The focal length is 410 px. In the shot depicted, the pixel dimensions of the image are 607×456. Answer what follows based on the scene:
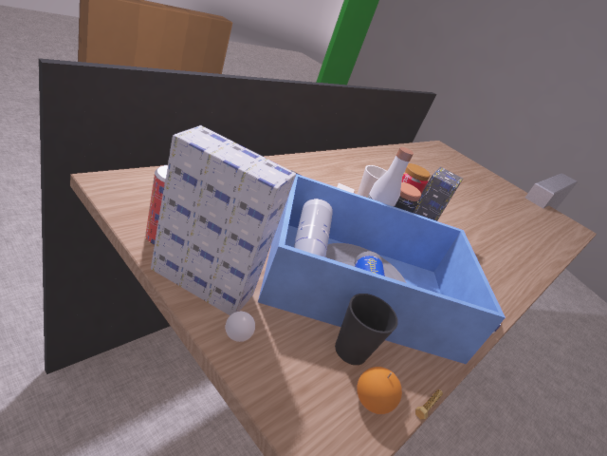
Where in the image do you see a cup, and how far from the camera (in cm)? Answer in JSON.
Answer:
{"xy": [360, 336], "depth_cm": 59.2}

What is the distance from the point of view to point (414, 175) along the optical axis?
1058 millimetres

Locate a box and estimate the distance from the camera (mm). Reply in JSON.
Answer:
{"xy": [437, 194], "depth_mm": 973}

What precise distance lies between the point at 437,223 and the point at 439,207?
0.133 m

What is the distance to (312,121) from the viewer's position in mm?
1380

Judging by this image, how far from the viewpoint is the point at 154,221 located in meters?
0.679

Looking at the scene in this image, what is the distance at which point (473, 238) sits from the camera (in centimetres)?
114.8

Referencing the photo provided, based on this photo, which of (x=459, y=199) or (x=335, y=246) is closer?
(x=335, y=246)

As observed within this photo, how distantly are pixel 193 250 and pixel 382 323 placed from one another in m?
0.310

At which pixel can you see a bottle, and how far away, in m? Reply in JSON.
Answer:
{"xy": [314, 227], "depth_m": 0.757}

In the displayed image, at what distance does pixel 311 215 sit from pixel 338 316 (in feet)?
0.664

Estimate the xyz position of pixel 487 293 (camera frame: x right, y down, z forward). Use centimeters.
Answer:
(31.7, 11.2, 70.8)

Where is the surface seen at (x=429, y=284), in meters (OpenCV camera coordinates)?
(0.269, 0.121, 0.882)

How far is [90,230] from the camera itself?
41.10 inches

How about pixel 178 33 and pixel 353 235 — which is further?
pixel 178 33

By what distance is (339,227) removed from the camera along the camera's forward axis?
885 mm

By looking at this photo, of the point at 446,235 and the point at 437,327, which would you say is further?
the point at 446,235

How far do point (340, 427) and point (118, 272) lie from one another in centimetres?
88.6

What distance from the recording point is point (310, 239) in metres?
0.735

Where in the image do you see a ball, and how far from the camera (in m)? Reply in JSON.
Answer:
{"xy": [240, 326], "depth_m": 0.576}

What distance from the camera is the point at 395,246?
90.1 cm
